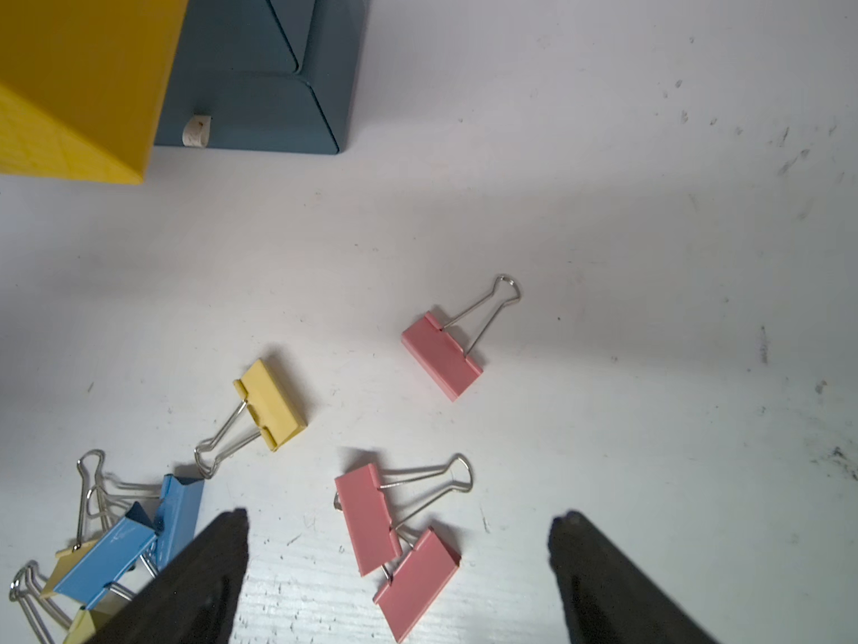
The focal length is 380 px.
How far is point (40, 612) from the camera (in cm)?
25.9
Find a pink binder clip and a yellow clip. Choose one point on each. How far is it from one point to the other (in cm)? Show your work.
Pink binder clip: at (448, 363), depth ≈ 24.4 cm
Yellow clip: at (276, 417), depth ≈ 24.4 cm
Difference in the image plane ≈ 11.6 cm
Depth difference = 24.4 − 24.4 = 0.0 cm
Distance = √(difference in the image plane² + depth difference²) = √(11.6² + 0.0²) = 11.6 cm
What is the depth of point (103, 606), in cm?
25.1
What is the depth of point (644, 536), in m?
0.216
